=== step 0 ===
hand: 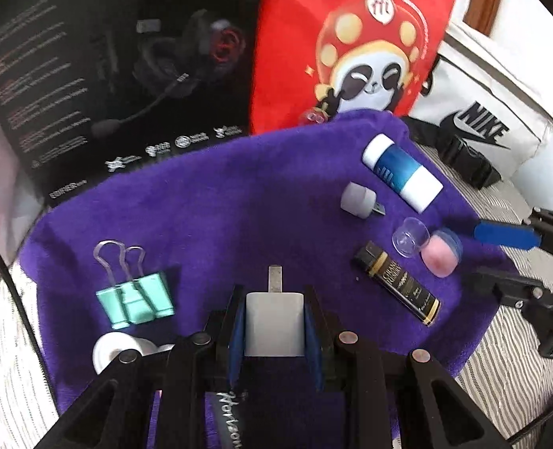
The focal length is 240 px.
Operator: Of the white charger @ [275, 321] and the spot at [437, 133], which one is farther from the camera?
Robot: the spot at [437, 133]
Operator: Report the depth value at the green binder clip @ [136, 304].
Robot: 12 cm
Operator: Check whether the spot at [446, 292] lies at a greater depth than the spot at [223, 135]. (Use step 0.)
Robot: no
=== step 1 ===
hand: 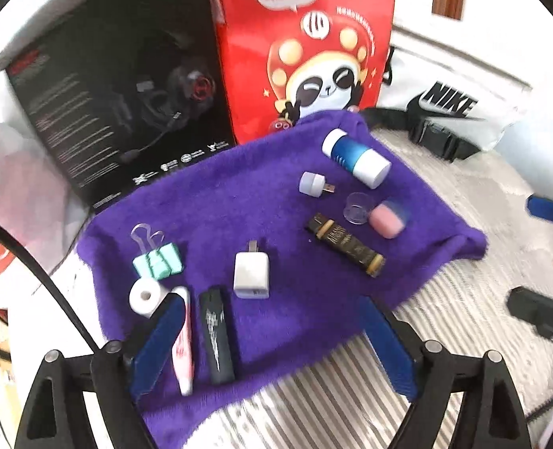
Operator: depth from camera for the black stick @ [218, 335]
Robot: 17 cm
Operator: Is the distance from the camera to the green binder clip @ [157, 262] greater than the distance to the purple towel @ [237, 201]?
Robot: no
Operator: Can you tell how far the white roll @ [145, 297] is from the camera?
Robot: 17 cm
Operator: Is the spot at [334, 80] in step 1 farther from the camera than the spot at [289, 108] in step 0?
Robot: yes
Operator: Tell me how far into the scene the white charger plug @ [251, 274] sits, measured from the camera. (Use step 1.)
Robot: 18 cm
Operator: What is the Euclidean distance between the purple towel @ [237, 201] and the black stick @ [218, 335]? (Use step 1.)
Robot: 14 cm
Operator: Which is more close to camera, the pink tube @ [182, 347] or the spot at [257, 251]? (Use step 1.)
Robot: the pink tube @ [182, 347]
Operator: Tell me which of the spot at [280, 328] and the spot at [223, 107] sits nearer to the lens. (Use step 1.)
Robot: the spot at [280, 328]
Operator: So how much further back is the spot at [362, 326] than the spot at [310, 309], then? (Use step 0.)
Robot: 4 cm
